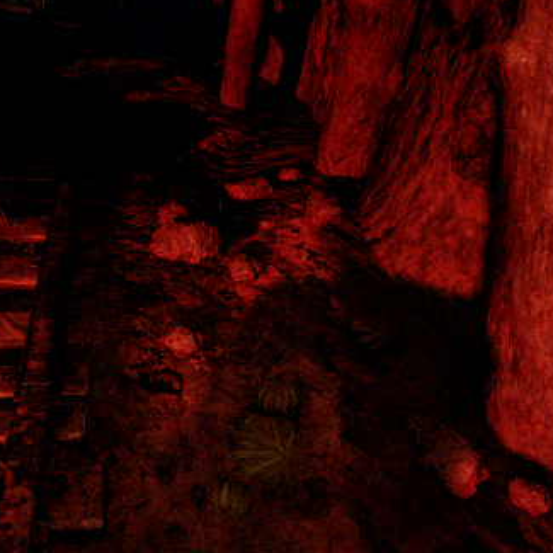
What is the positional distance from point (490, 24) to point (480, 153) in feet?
2.05

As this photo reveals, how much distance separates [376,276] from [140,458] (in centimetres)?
149

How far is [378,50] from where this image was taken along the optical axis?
3.27m

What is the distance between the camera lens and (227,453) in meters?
1.85

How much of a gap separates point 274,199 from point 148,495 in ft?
6.87

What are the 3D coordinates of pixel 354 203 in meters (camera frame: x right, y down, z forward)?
(0.47, -0.47, 3.40)

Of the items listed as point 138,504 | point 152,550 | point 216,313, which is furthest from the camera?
point 216,313

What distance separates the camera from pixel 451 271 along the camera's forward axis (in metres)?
2.65

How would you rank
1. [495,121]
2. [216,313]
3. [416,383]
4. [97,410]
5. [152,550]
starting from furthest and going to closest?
1. [495,121]
2. [216,313]
3. [416,383]
4. [97,410]
5. [152,550]

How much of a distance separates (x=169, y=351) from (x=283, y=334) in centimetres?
48

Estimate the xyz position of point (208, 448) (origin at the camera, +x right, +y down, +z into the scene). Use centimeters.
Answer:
(-24, 57, 187)

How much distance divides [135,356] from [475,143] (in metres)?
1.83

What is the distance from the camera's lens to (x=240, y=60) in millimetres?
4972

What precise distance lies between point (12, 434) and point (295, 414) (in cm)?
92

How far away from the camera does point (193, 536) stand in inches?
64.9

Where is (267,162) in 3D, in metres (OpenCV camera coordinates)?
(-0.08, -0.89, 4.13)

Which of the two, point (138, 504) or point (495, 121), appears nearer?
point (138, 504)

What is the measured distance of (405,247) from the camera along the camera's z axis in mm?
2820

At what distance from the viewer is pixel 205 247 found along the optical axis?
2.73m

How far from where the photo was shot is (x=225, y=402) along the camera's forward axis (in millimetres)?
1996

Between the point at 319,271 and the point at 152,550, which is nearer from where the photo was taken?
the point at 152,550

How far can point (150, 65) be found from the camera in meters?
5.95

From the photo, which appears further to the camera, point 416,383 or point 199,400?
point 416,383
